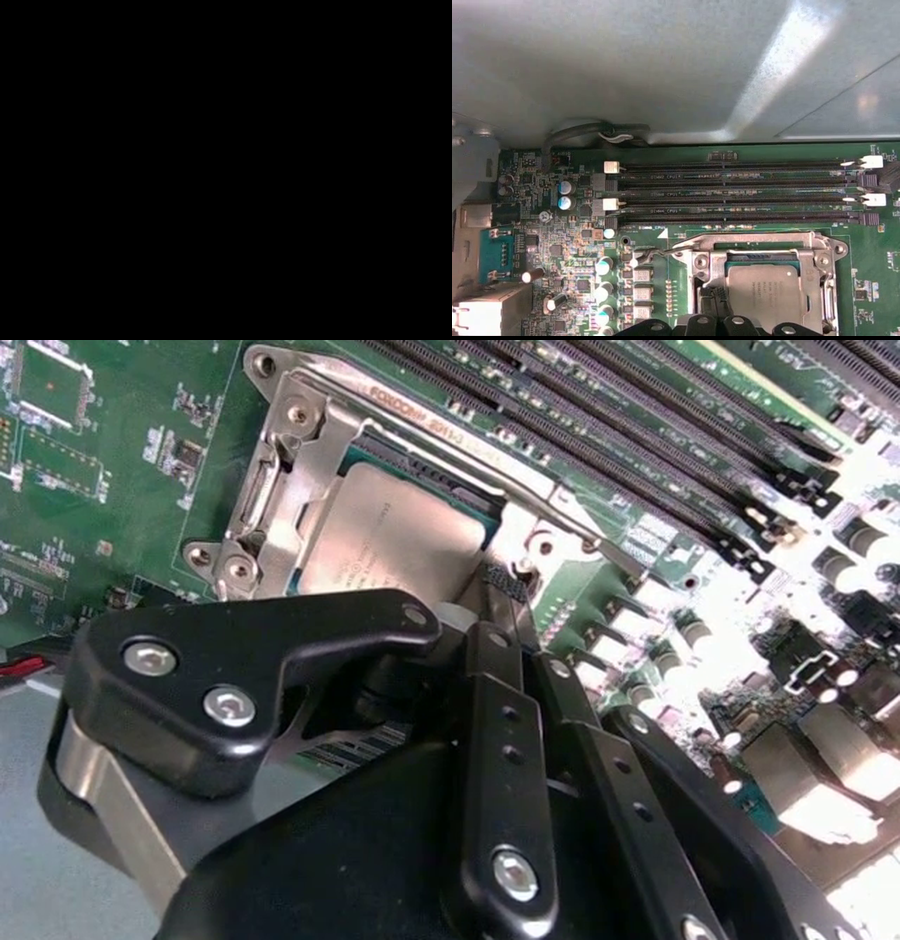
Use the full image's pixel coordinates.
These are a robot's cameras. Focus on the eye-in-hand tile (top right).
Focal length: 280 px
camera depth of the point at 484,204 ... 14.9 centimeters
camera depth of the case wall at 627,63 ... 7.5 centimeters
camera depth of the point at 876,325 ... 15.8 centimeters
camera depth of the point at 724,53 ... 7.0 centimeters
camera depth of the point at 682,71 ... 8.1 centimeters
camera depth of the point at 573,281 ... 16.7 centimeters
